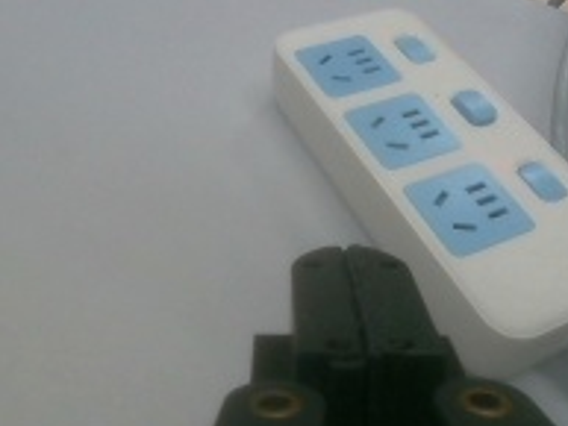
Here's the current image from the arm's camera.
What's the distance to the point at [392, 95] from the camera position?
Roughly 254 millimetres.
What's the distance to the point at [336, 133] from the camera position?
Roughly 241 millimetres.
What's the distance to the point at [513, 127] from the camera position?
Roughly 247 millimetres.
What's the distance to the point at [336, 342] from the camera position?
Roughly 82 millimetres.
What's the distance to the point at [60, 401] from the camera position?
Roughly 196 millimetres.
